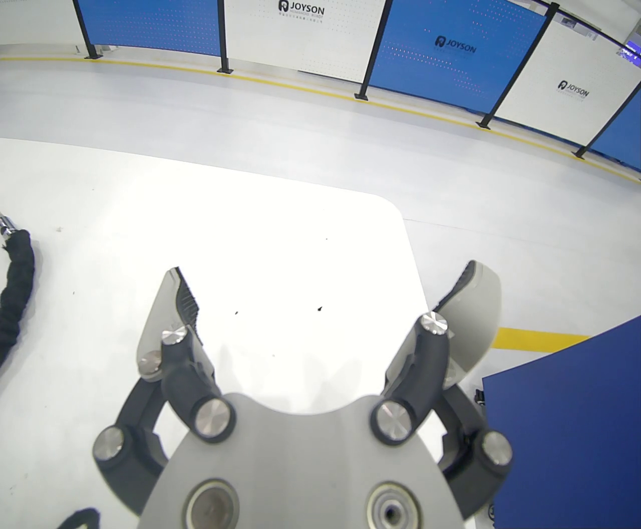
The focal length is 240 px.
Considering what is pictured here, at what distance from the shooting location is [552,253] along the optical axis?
4.635 ft

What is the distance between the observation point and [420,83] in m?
2.217

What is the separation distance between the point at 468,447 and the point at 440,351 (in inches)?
1.15

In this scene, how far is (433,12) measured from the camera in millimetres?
1771

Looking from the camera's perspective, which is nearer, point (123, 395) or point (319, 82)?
point (123, 395)

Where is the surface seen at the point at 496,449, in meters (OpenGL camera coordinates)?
(0.054, -0.055, -0.063)

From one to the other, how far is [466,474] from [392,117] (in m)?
2.636

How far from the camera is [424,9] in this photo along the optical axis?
5.798 ft

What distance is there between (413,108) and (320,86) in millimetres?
1006

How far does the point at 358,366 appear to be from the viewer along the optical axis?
0.799 ft

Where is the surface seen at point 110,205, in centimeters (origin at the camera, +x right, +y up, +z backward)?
(-28.1, 7.5, -32.5)

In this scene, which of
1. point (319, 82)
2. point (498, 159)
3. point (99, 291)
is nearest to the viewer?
point (99, 291)

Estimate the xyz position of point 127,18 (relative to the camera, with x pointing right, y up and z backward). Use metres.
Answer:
(-1.654, 2.183, -1.926)

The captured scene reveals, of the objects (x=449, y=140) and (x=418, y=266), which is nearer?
(x=418, y=266)

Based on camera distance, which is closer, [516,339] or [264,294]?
[264,294]

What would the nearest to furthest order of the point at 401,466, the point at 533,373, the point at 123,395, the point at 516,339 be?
the point at 401,466
the point at 123,395
the point at 533,373
the point at 516,339

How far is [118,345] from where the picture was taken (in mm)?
222

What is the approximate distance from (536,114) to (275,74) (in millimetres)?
2746

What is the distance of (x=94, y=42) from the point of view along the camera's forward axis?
6.787 feet

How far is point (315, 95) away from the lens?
2211 mm

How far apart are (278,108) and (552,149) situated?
10.271 feet

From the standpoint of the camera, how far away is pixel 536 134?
2.492 meters

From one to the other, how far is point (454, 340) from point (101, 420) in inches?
10.44
